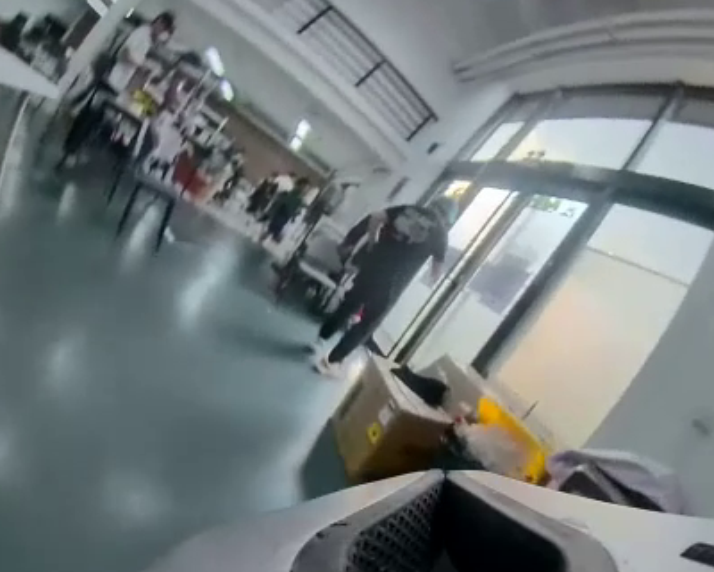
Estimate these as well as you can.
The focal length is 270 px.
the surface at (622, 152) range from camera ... 165 centimeters
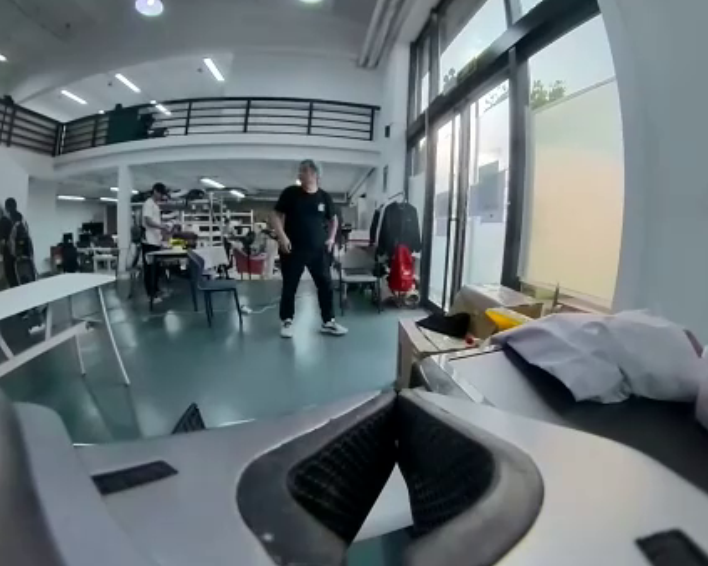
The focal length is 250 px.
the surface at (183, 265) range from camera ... 482 centimeters
